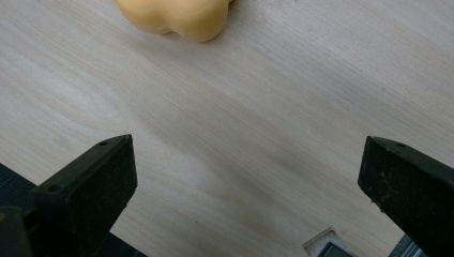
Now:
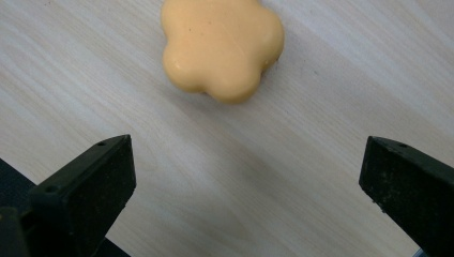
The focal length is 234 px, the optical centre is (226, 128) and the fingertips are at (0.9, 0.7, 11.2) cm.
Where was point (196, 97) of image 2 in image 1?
[164, 44]
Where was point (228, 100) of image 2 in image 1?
[191, 25]
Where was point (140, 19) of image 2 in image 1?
out of view
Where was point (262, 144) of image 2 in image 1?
[243, 88]
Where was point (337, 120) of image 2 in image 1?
[326, 52]
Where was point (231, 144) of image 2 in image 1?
[209, 92]
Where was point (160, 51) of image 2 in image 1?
out of view
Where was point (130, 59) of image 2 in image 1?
[86, 9]
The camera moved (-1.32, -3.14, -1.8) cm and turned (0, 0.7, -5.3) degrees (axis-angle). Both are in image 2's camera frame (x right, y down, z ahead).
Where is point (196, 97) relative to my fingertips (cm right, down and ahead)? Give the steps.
Match in image 1: (164, 44)
Lens distortion: small
Without the rotation = (164, 44) rotated by (0, -0.7, 5.3) degrees = (169, 38)
Parallax in y = 38 - 97 = -59 px
Pixels from centre = 38 - 128 = -90 px
Depth = (focal length · move down - pixels from centre · move ahead) / parallax = (234 · (-3.14) - (-90) · (-1.8)) / (-59) = (-734.76 - 162) / (-59) = -896.76 / (-59) = 15.2 cm
Right of the camera = (x - centre x) · depth / focal length = (196 - 226) · 15.2 / 234 = -1.9 cm
Down from the camera = (y - centre y) · depth / focal length = (97 - 128) · 15.2 / 234 = -2.0 cm
Offset = (right, down, depth) - fingertips = (-1.9, -2.0, 15.2) - (0.9, 0.7, 11.2) = (-2.8, -2.7, 4.0) cm
Between the fingers? no
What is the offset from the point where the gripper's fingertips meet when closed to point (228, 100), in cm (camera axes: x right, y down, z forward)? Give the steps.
Match in image 1: (191, 25)
Lens distortion: small
Without the rotation = (191, 25) rotated by (0, -0.7, 5.3) degrees = (198, 22)
Parallax in y = 22 - 100 = -78 px
Pixels from centre = 22 - 128 = -106 px
Depth = (focal length · move down - pixels from centre · move ahead) / parallax = (234 · (-3.14) - (-106) · (-1.8)) / (-78) = (-734.76 - 190.8) / (-78) = -925.56 / (-78) = 11.9 cm
Right of the camera = (x - centre x) · depth / focal length = (228 - 226) · 11.9 / 234 = 0.1 cm
Down from the camera = (y - centre y) · depth / focal length = (100 - 128) · 11.9 / 234 = -1.4 cm
Offset = (right, down, depth) - fingertips = (0.1, -1.4, 11.9) - (0.9, 0.7, 11.2) = (-0.8, -2.1, 0.7) cm
Between the fingers? maybe
